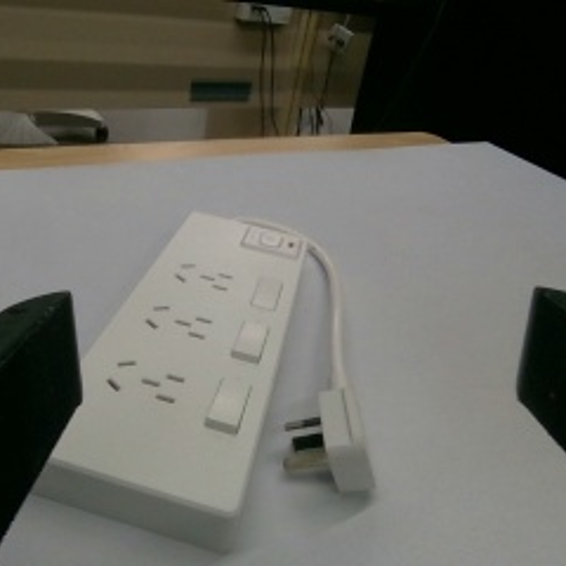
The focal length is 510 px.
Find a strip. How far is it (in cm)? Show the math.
Pixel: (185, 359)
Edges: (95, 343), (266, 395)
Apparent span = √((266 − 95)² + (395 − 343)²) = 179 px
Real span ≈ 8.3 cm
Depth = focal length × real span ÷ apparent span = 510 × 8.3 ÷ 179 = 23.6 cm
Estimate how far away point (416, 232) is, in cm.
44.6
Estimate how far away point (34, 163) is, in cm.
48.8
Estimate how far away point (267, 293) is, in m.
0.293
